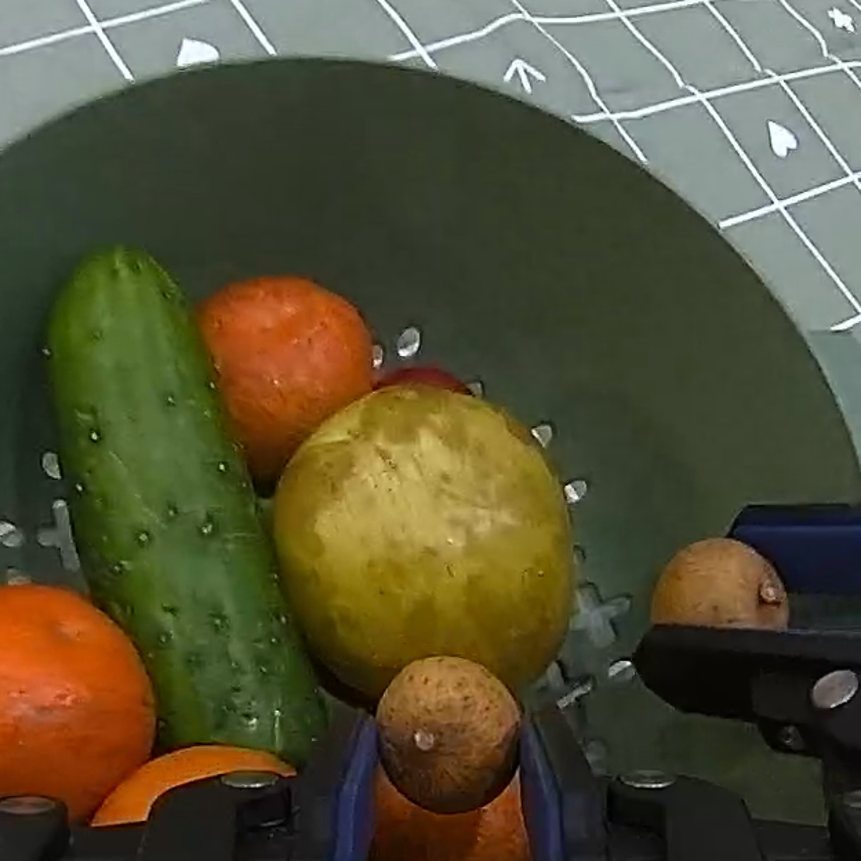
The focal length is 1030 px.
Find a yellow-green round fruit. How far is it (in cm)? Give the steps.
Position in the image: (421, 520)
Edges: (277, 550), (569, 530)
Size in the image = √((569 - 277)² + (550 - 530)²) = 293 px
Physical size ≈ 5.7 cm
Depth = focal length × physical size / size in the image = 1030 × 5.7 / 293 = 20.0 cm
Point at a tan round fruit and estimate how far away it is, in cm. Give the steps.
Position in the image: (451, 719)
Edges: (449, 657), (449, 813)
Size in the image = 813 - 657 = 156 px
Physical size ≈ 2.4 cm
Depth = focal length × physical size / size in the image = 1030 × 2.4 / 156 = 15.8 cm
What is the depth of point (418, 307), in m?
0.255
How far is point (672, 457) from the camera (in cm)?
24.2
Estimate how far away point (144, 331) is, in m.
0.195
